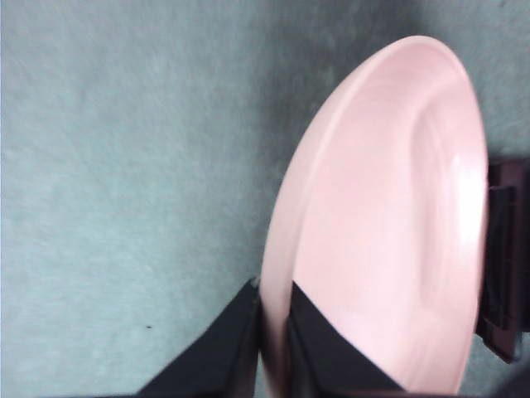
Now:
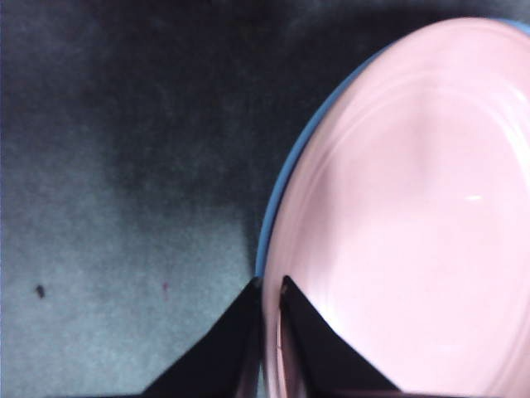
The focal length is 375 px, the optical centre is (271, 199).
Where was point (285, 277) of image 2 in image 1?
on the gripper
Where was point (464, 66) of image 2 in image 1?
out of view
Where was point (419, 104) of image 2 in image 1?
out of view
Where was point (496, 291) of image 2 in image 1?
out of view
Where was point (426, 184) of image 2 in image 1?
out of view
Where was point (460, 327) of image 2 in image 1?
out of view
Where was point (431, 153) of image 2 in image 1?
out of view
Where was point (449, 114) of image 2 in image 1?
out of view
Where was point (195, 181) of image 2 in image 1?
out of view
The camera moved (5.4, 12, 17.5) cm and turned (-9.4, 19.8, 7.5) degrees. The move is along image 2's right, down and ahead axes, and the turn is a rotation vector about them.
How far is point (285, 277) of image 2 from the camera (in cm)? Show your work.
In image 1: it moves with the camera, so can't triangulate
Depth ≈ 11.6 cm
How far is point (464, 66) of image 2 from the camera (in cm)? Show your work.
In image 1: out of view, so can't triangulate
Depth ≈ 16.0 cm
